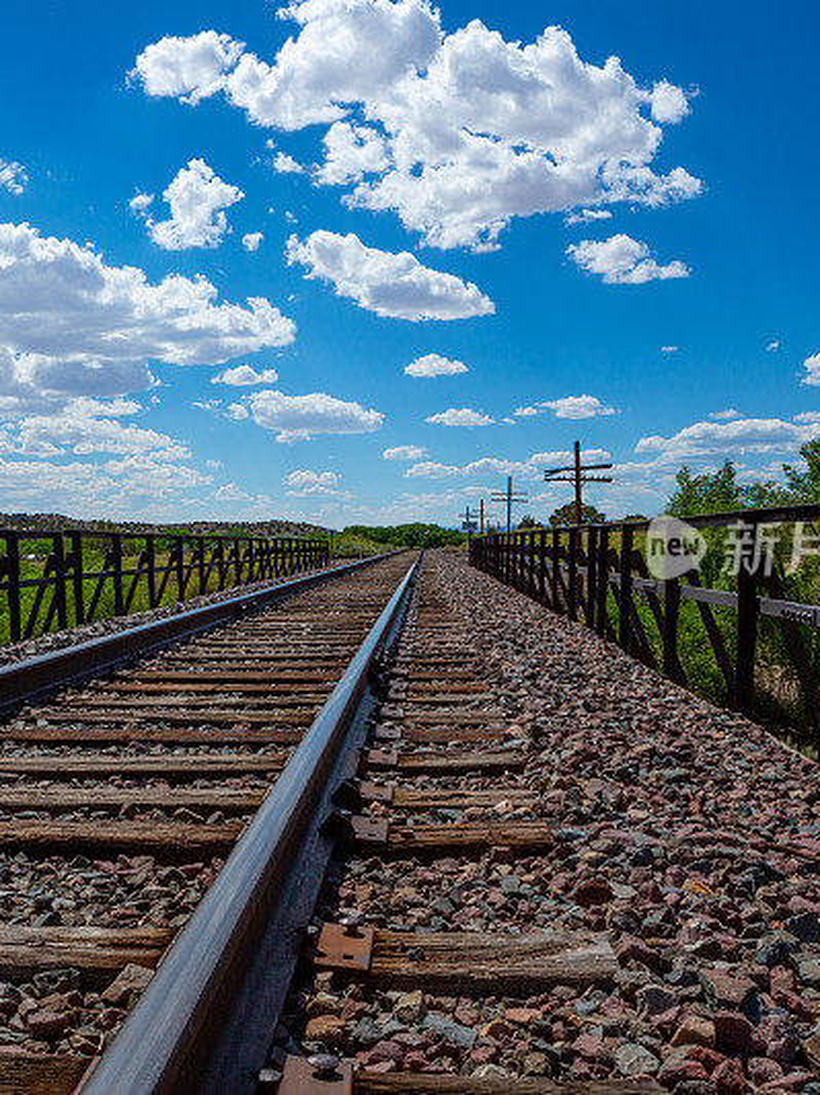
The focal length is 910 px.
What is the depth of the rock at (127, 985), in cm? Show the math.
Opposite edges: (143, 966), (113, 1006)
True size ≈ 10.1 cm
Apparent size = sqrt((143 - 113)^2 + (1006 - 966)^2) = 50 px
Depth = focal length * true size / apparent size = 910 * 10.1 / 50 = 183.8 cm
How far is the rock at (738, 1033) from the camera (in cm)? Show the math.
Opposite edges: (733, 1011), (733, 1056)
True size ≈ 8.5 cm
Apparent size = 1056 - 1011 = 45 px
Depth = focal length * true size / apparent size = 910 * 8.5 / 45 = 171.9 cm
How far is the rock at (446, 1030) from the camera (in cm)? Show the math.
Opposite edges: (424, 1017), (475, 1042)
True size ≈ 10.9 cm
Apparent size = sqrt((475 - 424)^2 + (1042 - 1017)^2) = 57 px
Depth = focal length * true size / apparent size = 910 * 10.9 / 57 = 174.0 cm
